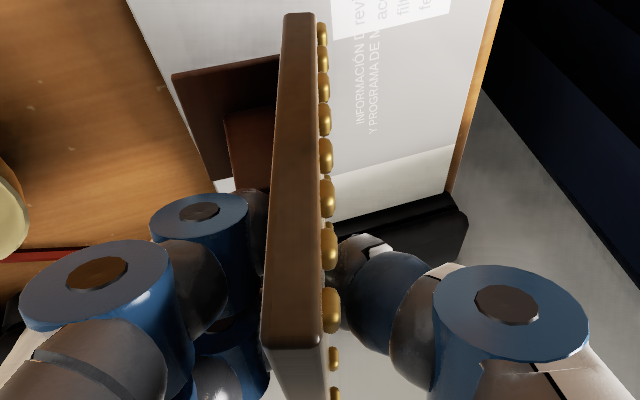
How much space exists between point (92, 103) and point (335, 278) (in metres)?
0.145

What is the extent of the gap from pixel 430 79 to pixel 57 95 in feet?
0.544

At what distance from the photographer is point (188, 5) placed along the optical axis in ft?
0.476

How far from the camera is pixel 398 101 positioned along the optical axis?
8.15 inches

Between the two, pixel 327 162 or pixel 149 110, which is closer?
pixel 327 162

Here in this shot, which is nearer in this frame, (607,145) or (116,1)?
(116,1)

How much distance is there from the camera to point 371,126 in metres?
0.216

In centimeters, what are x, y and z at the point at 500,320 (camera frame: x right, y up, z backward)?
(3.1, -2.1, -7.3)

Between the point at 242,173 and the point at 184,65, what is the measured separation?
6.5cm

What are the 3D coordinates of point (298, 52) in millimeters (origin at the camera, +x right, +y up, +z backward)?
(-6, 39, -109)

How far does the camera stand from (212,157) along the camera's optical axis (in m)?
0.157

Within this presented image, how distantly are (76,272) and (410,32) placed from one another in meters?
0.158

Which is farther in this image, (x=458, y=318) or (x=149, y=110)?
(x=149, y=110)

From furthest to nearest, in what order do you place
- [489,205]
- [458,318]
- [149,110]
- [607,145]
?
[489,205] → [607,145] → [149,110] → [458,318]

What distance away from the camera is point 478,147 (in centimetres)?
41.5

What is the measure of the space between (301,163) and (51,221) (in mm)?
204

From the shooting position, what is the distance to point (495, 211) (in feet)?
1.215

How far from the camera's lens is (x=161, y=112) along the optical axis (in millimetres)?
193

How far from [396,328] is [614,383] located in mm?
36

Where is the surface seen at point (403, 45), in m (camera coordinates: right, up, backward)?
(0.036, 0.067, -0.182)

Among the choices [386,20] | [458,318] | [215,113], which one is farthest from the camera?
[386,20]

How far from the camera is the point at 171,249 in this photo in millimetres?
77

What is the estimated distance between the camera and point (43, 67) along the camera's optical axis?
0.533 ft
